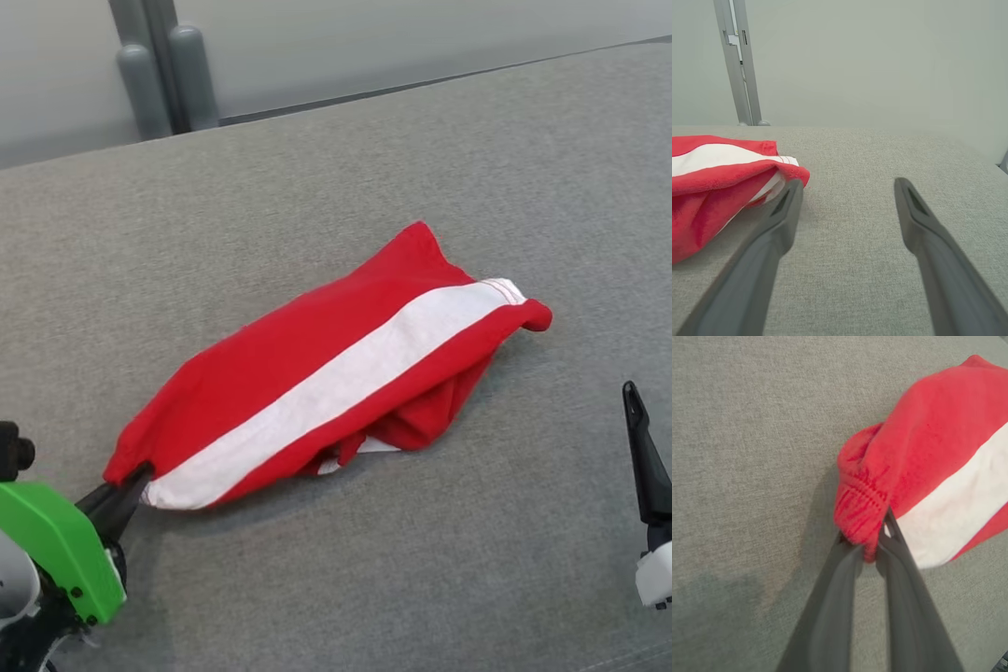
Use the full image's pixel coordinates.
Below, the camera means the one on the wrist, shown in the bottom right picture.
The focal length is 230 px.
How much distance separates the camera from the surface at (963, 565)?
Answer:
about 7.5 inches
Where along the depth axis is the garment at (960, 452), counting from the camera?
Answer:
about 6.7 inches
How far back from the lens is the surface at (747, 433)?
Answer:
about 5.6 inches
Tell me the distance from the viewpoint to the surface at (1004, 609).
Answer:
about 8.2 inches
